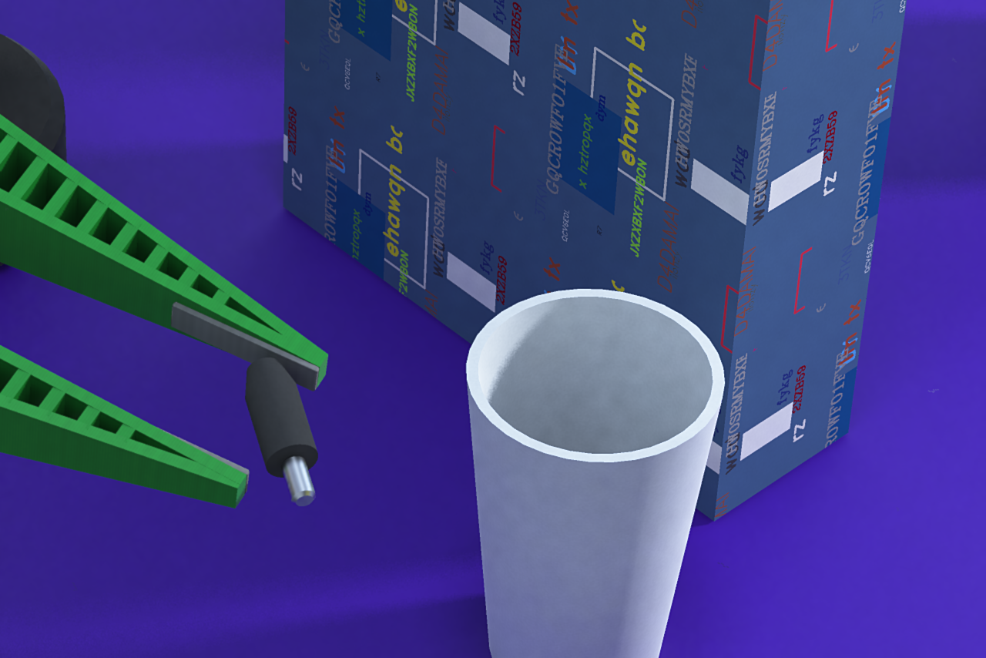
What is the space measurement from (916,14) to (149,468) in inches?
19.44

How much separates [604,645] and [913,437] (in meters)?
0.146

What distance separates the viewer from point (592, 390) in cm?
107.7

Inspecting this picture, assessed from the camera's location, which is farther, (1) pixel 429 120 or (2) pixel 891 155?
(2) pixel 891 155

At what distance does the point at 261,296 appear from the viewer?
1203mm

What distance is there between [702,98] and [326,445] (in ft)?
0.552

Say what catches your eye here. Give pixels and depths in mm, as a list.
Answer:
- plug (281,427): 898 mm

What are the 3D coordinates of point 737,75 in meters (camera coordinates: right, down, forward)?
(0.062, -0.064, 1.043)

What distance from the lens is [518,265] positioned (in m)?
1.154

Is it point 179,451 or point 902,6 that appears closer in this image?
point 179,451

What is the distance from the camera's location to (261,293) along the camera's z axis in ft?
3.950

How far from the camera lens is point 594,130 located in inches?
43.26

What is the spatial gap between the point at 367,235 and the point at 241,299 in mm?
287

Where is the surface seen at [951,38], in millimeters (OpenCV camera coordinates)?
(146, -92, 1311)

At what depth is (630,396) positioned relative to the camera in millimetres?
1075

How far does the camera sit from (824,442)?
3.809 ft

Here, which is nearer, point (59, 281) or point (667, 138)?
point (59, 281)

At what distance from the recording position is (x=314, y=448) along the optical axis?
0.899 metres
